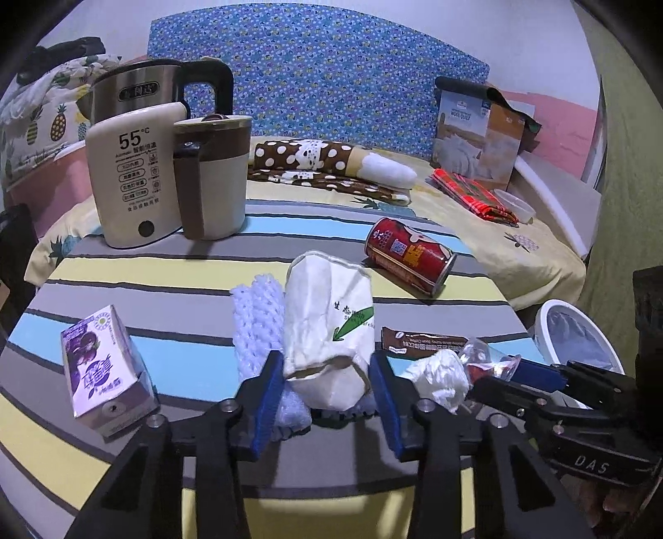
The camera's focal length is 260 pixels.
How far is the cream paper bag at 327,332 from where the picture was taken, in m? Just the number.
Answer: 0.12
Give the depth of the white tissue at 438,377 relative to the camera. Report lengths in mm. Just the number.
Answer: 129
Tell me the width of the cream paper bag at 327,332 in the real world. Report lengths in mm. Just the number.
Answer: 47
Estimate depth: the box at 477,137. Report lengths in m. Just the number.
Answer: 0.87
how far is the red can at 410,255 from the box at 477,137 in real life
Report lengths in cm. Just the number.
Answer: 112
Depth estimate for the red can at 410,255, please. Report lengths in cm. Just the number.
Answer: 23
